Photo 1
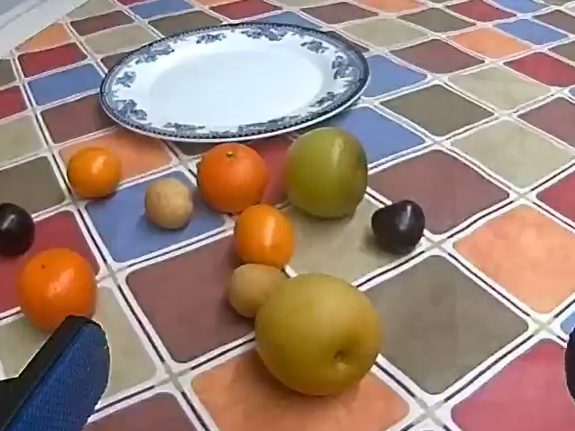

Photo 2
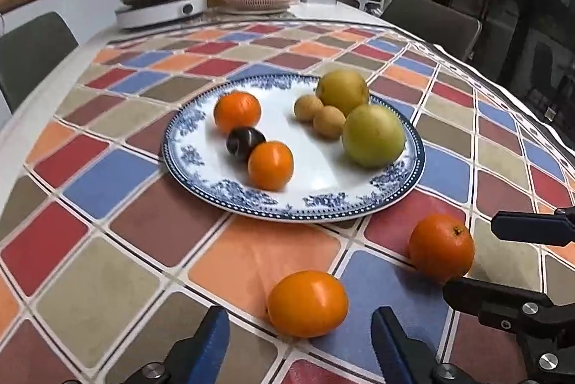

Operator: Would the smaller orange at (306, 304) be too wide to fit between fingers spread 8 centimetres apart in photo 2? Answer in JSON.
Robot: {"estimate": false}
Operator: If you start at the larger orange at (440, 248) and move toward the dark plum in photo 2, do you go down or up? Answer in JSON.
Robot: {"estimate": "up"}
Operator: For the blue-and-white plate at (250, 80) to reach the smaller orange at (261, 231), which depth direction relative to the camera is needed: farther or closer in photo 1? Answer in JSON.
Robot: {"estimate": "closer"}
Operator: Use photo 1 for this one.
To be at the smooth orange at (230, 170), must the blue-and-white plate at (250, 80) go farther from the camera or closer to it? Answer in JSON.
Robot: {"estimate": "closer"}
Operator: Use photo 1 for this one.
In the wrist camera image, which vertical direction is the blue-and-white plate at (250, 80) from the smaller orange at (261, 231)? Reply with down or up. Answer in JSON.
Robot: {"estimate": "up"}
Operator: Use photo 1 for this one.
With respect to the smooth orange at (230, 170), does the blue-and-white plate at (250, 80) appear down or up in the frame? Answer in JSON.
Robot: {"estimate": "up"}
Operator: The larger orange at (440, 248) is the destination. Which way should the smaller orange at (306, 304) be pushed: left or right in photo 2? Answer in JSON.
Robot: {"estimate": "right"}
